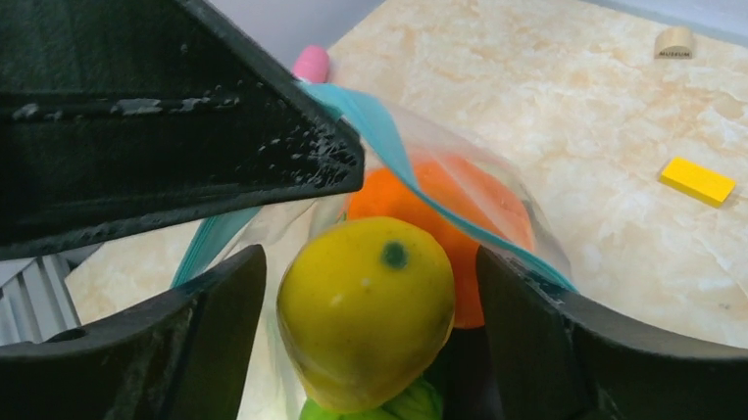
In a depth map coloured red for near and blue for far, would the yellow lemon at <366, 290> be redder than the yellow block at <683, 176>?
(a) yes
(b) no
(a) yes
Suppose the lens is sharp at the distance of the yellow block at <683, 176>. Is the yellow lemon blurry from being behind the focus or in front of the focus?
(a) in front of the focus
(b) behind the focus
(a) in front of the focus
If the yellow lemon and the yellow block at <683, 176> are sorted by x with reverse=True, which ends up last, the yellow lemon or the yellow block at <683, 176>?
(a) the yellow lemon
(b) the yellow block
(a) the yellow lemon
If a tool sweeps the yellow block at <683, 176> rightward in the camera image, does the yellow block at <683, 176> get closer to the yellow lemon?
(a) no
(b) yes
(a) no
